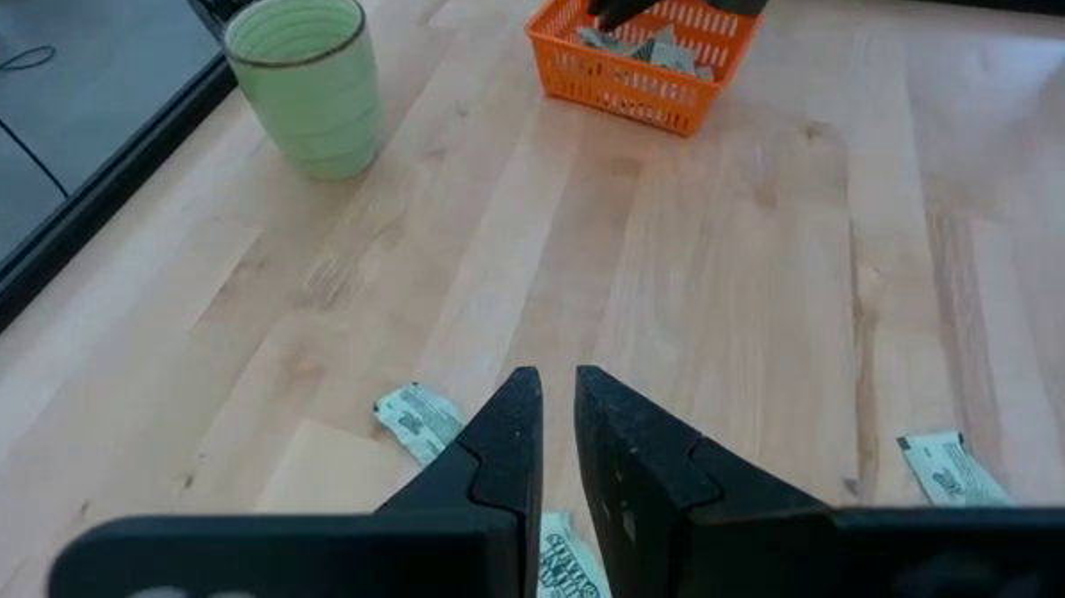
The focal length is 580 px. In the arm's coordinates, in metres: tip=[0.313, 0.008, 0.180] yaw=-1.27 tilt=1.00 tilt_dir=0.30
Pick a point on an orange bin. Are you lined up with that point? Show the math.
Orange bin: pixel (634, 89)
Going straight down, the gripper lands at: (522, 580)
Error right in the picture: about 0.086 m
Error up in the picture: about 0.308 m
Picture right, in the arm's axes = (cos(yaw), sin(yaw)) = (cos(-1.27), sin(-1.27)) = (0.296, -0.955)
Picture up, in the arm's axes = (-sin(yaw), cos(yaw)) = (0.955, 0.296)
Move = error right * picture right + error up * picture up = 0.086 * (0.296, -0.955) + 0.308 * (0.955, 0.296) = (0.320, 0.009) m
New position = tip + move = (0.313, 0.008) + (0.320, 0.009) = (0.633, 0.017) m
Distance to move = sqrt(0.320^2 + 0.009^2) = 0.320 m
Lined up (within 0.02 m)? 0.320 >= 0.02, so no
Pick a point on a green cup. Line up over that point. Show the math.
Green cup: pixel (310, 109)
Going straight down, the gripper lands at: (522, 580)
Error right in the picture: about -0.125 m
Error up in the picture: about 0.247 m
Picture right, in the arm's axes = (cos(yaw), sin(yaw)) = (cos(-1.27), sin(-1.27)) = (0.296, -0.955)
Picture up, in the arm's axes = (-sin(yaw), cos(yaw)) = (0.955, 0.296)
Move = error right * picture right + error up * picture up = -0.125 * (0.296, -0.955) + 0.247 * (0.955, 0.296) = (0.199, 0.192) m
New position = tip + move = (0.313, 0.008) + (0.199, 0.192) = (0.512, 0.200) m
Distance to move = sqrt(0.199^2 + 0.192^2) = 0.277 m
Lined up before the move (within 0.02 m)? 0.277 >= 0.02, so no
